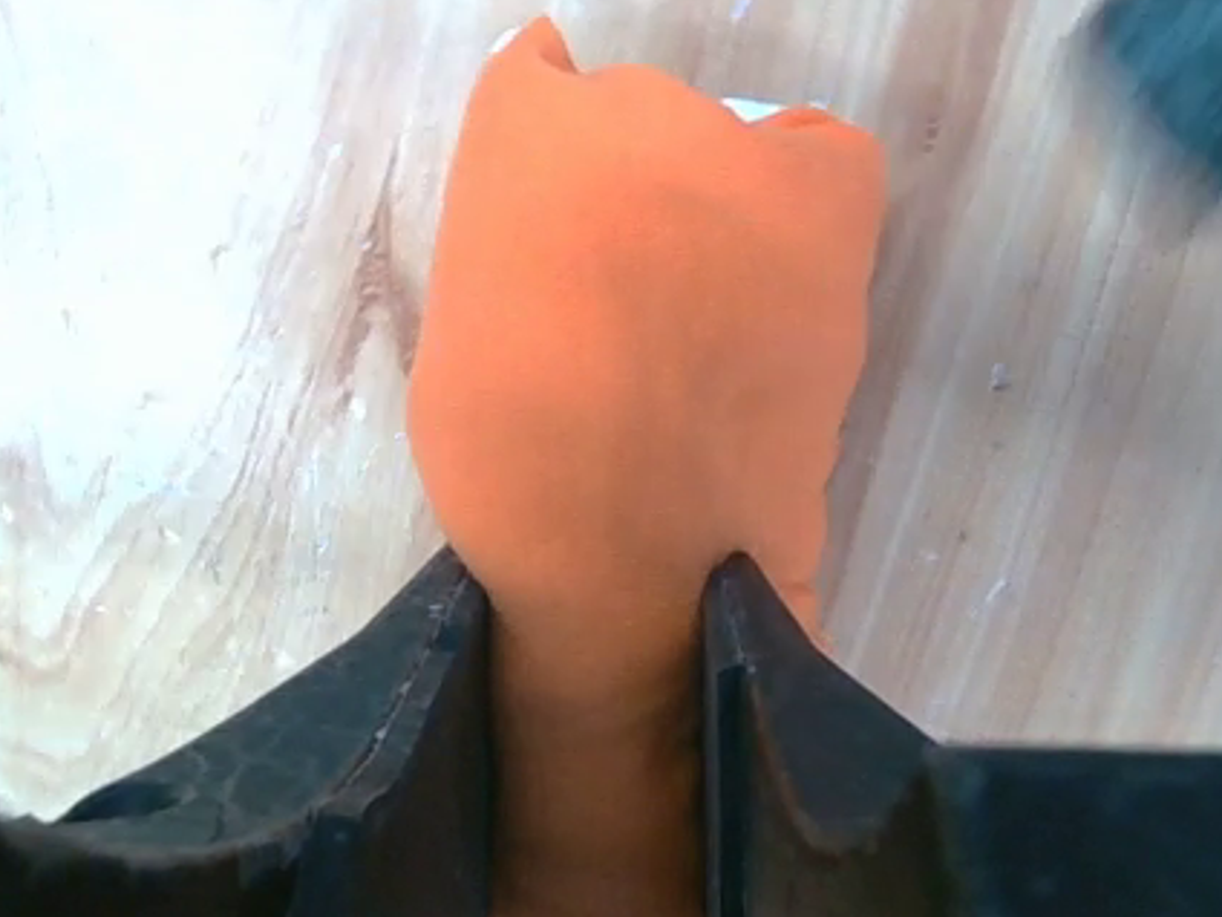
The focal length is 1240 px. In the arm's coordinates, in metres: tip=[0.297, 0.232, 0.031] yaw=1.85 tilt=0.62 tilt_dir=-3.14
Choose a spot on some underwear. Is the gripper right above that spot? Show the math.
Underwear: pixel (641, 405)
Where the gripper would land: (604, 574)
Offset right in the image: about 0.001 m
Offset up in the image: about 0.028 m
Image right, in the arm's axes = (cos(yaw), sin(yaw)) = (cos(1.85), sin(1.85)) = (-0.276, 0.961)
Image up, in the arm's axes = (-sin(yaw), cos(yaw)) = (-0.961, -0.276)
Move = offset right * image right + offset up * image up = 0.001 * (-0.276, 0.961) + 0.028 * (-0.961, -0.276) = (-0.027, -0.007) m
Goal = tip + move = (0.297, 0.232) + (-0.027, -0.007) = (0.270, 0.225) m
Distance to move = sqrt((-0.027)^2 + (-0.007)^2) = 0.028 m
Lined up (within 0.02 m)? 0.028 >= 0.02, so no
